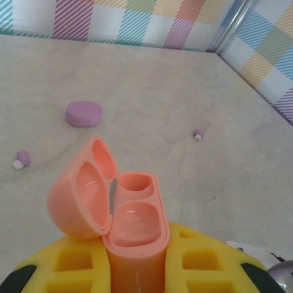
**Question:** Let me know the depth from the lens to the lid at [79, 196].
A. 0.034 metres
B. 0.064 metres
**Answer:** B. 0.064 metres

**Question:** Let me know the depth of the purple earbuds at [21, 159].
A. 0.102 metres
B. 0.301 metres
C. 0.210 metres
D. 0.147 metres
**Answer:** B. 0.301 metres

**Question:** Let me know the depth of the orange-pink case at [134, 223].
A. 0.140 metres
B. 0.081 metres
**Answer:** B. 0.081 metres

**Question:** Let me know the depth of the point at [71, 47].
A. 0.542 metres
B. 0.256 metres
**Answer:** A. 0.542 metres

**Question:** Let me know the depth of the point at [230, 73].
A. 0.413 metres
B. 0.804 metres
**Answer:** B. 0.804 metres

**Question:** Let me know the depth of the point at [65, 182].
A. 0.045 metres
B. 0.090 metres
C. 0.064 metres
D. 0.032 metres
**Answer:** C. 0.064 metres

